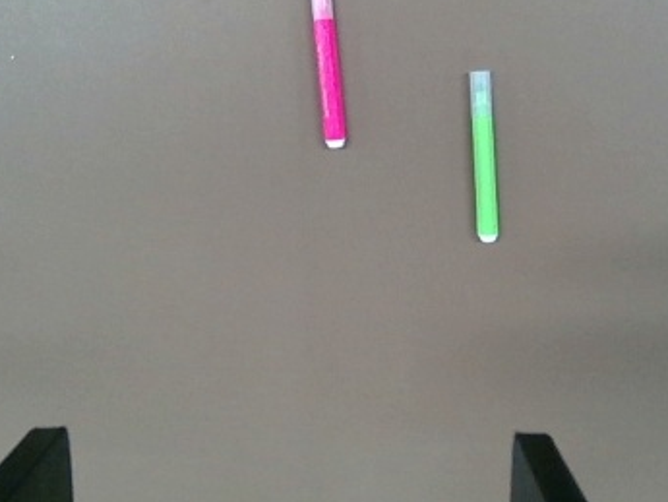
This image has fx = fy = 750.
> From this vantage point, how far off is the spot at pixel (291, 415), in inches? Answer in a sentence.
Looking through the camera, the spot at pixel (291, 415) is about 25.1 inches away.
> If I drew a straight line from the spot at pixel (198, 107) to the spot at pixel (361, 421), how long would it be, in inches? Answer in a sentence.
The direct distance between the spot at pixel (198, 107) and the spot at pixel (361, 421) works out to 11.3 inches.
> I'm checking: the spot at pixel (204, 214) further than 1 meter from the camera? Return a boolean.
False
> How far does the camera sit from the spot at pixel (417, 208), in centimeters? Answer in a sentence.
The estimated depth of the spot at pixel (417, 208) from the camera is 59.0 centimeters.
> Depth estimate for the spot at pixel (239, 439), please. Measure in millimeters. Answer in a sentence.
The spot at pixel (239, 439) has a depth from the camera of 645 millimeters.
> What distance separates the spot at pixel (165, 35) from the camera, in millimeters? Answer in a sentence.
The spot at pixel (165, 35) has a depth from the camera of 569 millimeters.
